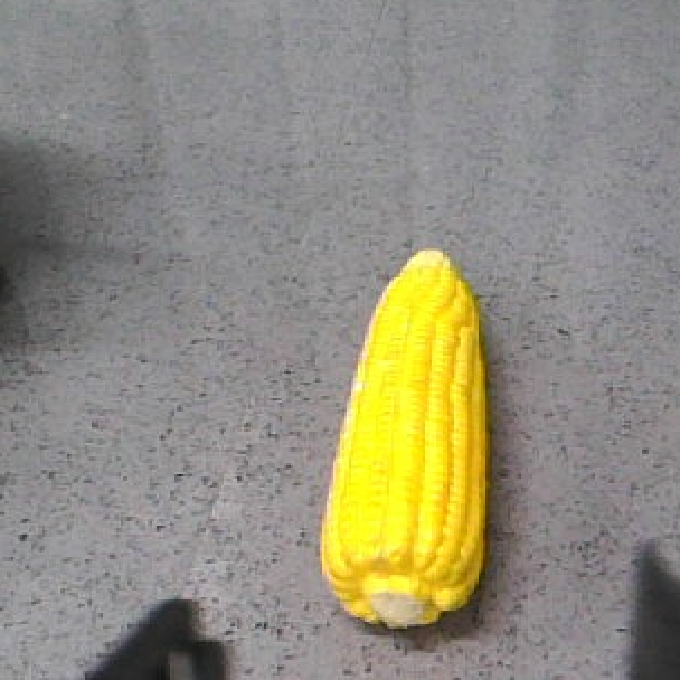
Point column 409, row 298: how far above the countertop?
Measured up from the countertop, point column 409, row 298 is at 4.1 cm.
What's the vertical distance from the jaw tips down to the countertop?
To bring its tips level with the countertop, the hand must descend 19.5 cm.
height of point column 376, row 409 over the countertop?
Relative to the countertop, the height of point column 376, row 409 is 4.3 cm.
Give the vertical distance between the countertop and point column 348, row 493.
Measured up from the countertop, point column 348, row 493 is at 4.1 cm.
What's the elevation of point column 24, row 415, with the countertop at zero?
Point column 24, row 415 is 0.0 cm above the countertop.
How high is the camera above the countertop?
The lens's height over the countertop is 29.5 cm.
